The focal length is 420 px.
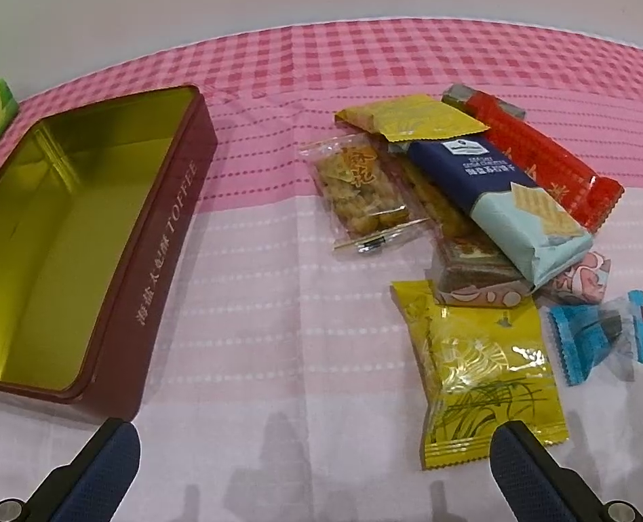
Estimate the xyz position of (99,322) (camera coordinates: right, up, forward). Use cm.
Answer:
(-10.1, -2.6, 17.0)

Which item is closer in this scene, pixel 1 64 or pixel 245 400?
pixel 245 400

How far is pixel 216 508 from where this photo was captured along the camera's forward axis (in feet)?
0.531

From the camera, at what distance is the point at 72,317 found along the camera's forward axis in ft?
0.759

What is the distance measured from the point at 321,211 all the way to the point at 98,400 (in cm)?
16.7

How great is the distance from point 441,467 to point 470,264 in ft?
0.306

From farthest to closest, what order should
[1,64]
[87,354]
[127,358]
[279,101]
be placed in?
[1,64] > [279,101] > [127,358] > [87,354]

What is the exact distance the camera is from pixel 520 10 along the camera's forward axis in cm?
42.0

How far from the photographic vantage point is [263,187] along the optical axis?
28.0 cm

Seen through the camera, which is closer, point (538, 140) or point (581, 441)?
point (581, 441)

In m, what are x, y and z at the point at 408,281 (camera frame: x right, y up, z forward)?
(0.047, -0.011, 0.221)

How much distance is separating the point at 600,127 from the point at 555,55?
0.138 m

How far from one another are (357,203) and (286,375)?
4.10 inches

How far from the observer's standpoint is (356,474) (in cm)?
16.7

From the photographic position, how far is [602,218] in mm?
209

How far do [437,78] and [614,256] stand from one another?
0.719 feet

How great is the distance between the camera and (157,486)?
169 millimetres

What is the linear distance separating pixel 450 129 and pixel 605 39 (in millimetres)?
431

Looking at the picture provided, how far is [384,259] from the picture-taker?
23.4cm

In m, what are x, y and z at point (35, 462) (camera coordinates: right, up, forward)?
(-0.163, -0.110, 0.176)

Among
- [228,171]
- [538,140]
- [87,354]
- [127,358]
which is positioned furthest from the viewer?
[228,171]

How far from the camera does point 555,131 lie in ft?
0.974
